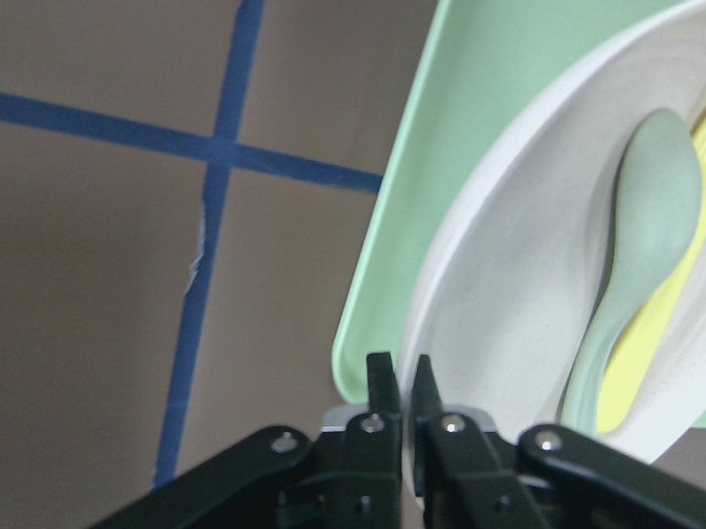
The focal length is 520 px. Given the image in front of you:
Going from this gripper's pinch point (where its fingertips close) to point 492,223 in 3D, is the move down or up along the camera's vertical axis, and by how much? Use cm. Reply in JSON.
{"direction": "up", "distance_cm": 5.0}

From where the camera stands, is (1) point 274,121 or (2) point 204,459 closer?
(1) point 274,121

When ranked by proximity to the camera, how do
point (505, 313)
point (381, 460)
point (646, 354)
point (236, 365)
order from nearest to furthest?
point (381, 460)
point (505, 313)
point (646, 354)
point (236, 365)

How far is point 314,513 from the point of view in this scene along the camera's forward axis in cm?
7.9

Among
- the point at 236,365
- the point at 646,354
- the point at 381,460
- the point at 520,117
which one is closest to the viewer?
the point at 381,460

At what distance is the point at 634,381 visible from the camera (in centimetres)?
21.0

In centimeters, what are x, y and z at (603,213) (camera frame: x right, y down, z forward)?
(7.7, -1.6, 16.3)

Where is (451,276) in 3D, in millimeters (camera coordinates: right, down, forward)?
(25, 4, 146)

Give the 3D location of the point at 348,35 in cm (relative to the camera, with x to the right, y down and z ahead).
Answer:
(-0.6, -9.6, 21.9)

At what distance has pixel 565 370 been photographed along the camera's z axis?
0.19m

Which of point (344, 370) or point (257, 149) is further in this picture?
point (344, 370)

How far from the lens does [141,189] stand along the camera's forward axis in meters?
0.21

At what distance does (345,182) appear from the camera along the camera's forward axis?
238mm

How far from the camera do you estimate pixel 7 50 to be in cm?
18.0

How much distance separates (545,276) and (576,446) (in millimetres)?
72

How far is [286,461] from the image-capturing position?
0.10 m

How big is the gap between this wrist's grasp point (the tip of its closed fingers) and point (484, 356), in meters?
0.03

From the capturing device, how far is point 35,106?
0.19m

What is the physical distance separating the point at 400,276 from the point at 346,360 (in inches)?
2.03

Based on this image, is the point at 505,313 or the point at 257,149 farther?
the point at 257,149

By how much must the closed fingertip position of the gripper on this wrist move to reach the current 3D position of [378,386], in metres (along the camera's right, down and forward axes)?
(-0.007, -0.006, -0.024)

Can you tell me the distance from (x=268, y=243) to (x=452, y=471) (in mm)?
158

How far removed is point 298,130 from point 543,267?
0.12 metres

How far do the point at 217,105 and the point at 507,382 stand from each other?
15.6 cm

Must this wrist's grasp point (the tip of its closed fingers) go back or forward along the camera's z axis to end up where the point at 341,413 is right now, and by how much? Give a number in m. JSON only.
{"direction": "back", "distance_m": 0.038}

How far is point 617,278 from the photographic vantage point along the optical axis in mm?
173

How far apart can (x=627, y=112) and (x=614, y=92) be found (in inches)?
0.46
